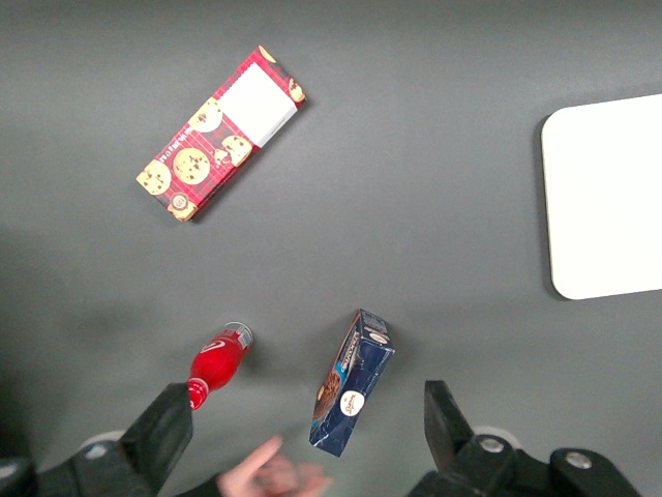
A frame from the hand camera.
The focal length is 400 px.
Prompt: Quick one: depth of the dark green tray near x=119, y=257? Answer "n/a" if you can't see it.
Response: n/a

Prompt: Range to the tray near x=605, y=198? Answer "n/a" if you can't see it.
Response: 562 millimetres.

